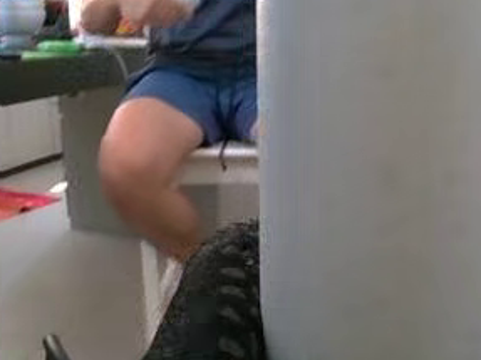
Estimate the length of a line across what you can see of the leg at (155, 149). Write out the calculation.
True span ≈ 25.9 cm
Endpoints: (145, 236), (165, 69)
Span in the image = √((165 − 145)² + (236 − 69)²) = 168 px
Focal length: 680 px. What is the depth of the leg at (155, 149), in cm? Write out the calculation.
Distance from the camera = focal length × true span / span in the image = 680 × 25.9 / 168 = 104.8 cm
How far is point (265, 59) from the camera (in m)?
0.064
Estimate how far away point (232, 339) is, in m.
0.067
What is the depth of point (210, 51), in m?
1.064
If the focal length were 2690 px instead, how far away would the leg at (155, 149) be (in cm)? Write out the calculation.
Distance from the camera = focal length × true span / span in the image = 2690 × 25.9 / 168 = 414.7 cm
